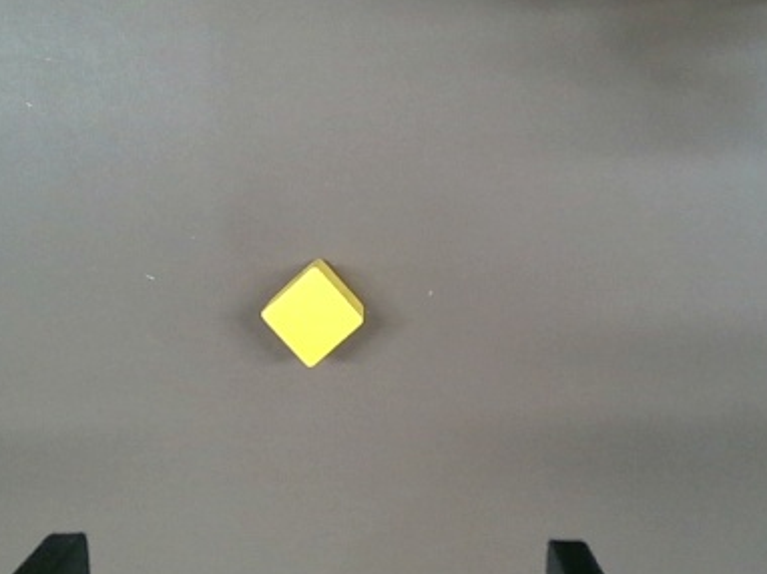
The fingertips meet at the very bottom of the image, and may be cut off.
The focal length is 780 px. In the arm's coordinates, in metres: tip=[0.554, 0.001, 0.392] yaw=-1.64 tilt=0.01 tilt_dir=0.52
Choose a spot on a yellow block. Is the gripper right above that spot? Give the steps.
Yellow block: at (316, 312)
Going straight down, the gripper lands at: (356, 309)
Gap right in the image ≈ -0.027 m
Gap up in the image ≈ -0.001 m
Image right, in the arm's axes = (cos(yaw), sin(yaw)) = (cos(-1.64), sin(-1.64)) = (-0.069, -0.998)
Image up, in the arm's axes = (-sin(yaw), cos(yaw)) = (0.998, -0.069)
Move = gap right × image right + gap up × image up = -0.027 × (-0.069, -0.998) + (-0.001) × (0.998, -0.069) = (0.001, 0.027) m
Target = tip + move = (0.554, 0.001) + (0.001, 0.027) = (0.555, 0.028) m
Distance to move = √(0.001² + 0.027²) = 0.027 m
Lined up (within 0.02 m)? 0.027 ≥ 0.02, so no
